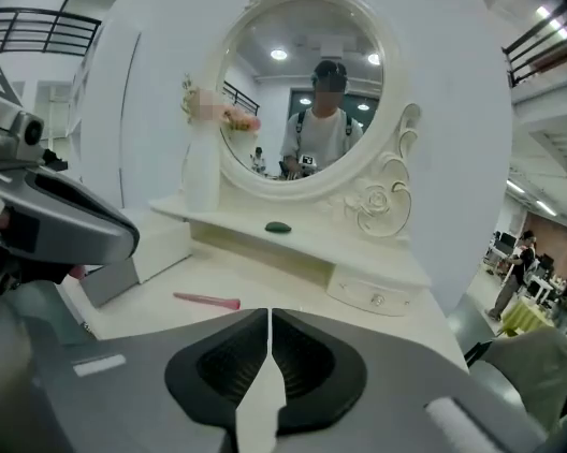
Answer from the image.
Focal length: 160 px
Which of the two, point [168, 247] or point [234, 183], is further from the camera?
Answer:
point [234, 183]
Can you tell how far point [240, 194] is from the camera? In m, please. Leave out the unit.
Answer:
0.438
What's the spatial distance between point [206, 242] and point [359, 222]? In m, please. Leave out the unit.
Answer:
0.398
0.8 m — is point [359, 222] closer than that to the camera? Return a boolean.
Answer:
True
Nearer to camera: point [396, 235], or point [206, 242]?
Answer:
point [396, 235]
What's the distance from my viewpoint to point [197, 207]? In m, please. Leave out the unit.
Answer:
0.380
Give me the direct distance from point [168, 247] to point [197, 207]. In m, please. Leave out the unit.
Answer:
0.135
